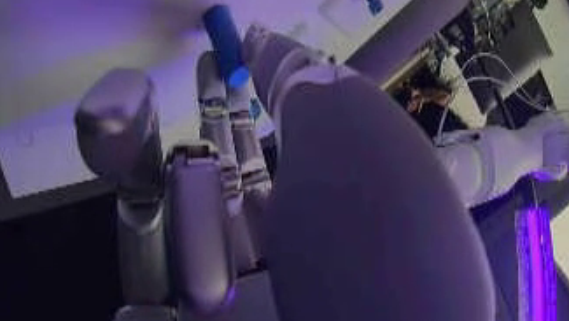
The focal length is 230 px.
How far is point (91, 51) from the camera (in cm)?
9.3
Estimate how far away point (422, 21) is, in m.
0.430
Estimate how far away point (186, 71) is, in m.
0.160
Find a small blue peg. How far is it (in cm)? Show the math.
Pixel: (223, 37)
Endpoints: (213, 5), (239, 87)
Apparent size = √((239 - 213)² + (87 - 5)²) = 86 px
Actual size ≈ 4.2 cm
Distance = focal length × actual size / apparent size = 230 × 4.2 / 86 = 11.2 cm
